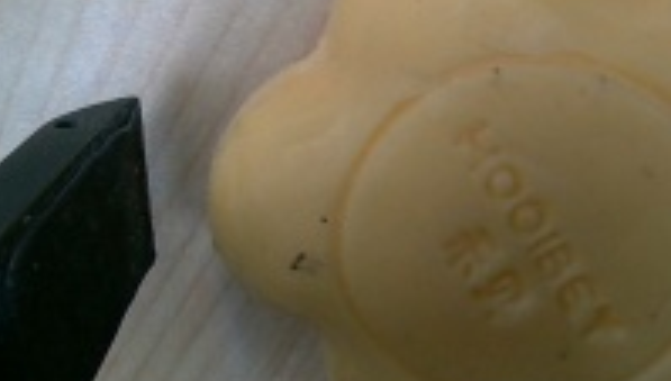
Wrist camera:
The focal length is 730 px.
### what is distance of the spot at pixel (531, 11) to the camera
Measure in mm. Just the number.
68

### I want the one farther from the camera, the spot at pixel (224, 106) or the spot at pixel (460, 35).
spot at pixel (224, 106)

### I'd like to know which is nearer the camera: the spot at pixel (551, 62) or the spot at pixel (203, 308).
spot at pixel (551, 62)

### So how far is the spot at pixel (460, 35) from the spot at pixel (551, 62)? Measure in mm. Just the number.
9

### Quick one: depth of the spot at pixel (318, 220)? Measure in mm. Just the number.
74

### At what distance from the camera does the spot at pixel (544, 321) appear? Measure in mm. Just the number.
75

### Estimate the real-world distance between the spot at pixel (544, 321) and the spot at pixel (531, 11). Measure in mm. Just the number.
31

